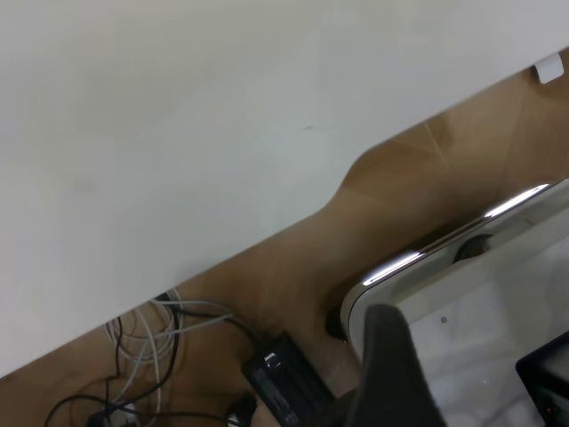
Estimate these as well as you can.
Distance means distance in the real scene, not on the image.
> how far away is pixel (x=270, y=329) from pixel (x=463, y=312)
61.7 cm.
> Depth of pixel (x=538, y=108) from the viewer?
130.6 cm.
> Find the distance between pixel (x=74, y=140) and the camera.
41.4 cm.
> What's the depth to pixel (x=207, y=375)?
123.3 cm.
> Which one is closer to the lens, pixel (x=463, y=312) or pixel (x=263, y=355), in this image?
Pixel (x=463, y=312).
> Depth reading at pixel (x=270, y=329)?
124.1 cm.
